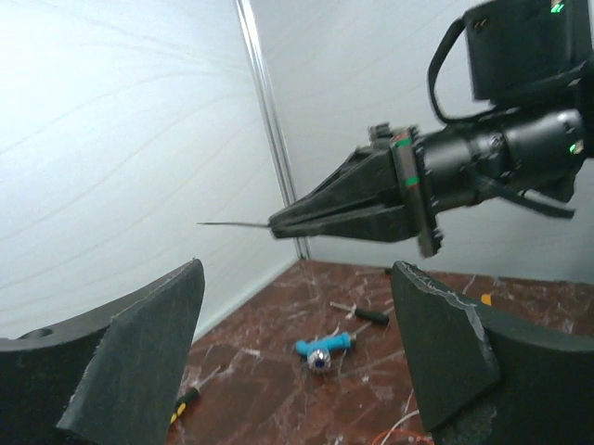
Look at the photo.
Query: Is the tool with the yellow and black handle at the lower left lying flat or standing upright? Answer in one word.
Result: Flat
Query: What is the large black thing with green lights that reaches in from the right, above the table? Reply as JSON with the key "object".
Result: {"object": "robot arm"}
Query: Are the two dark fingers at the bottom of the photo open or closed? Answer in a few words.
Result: Open, with a gap between them
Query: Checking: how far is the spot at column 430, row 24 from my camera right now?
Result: 67.6 cm.
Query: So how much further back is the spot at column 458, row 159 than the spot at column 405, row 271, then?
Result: 9.9 cm.
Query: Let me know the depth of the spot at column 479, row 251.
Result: 77.0 cm.
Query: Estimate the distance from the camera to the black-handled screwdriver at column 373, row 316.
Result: 68.4 cm.
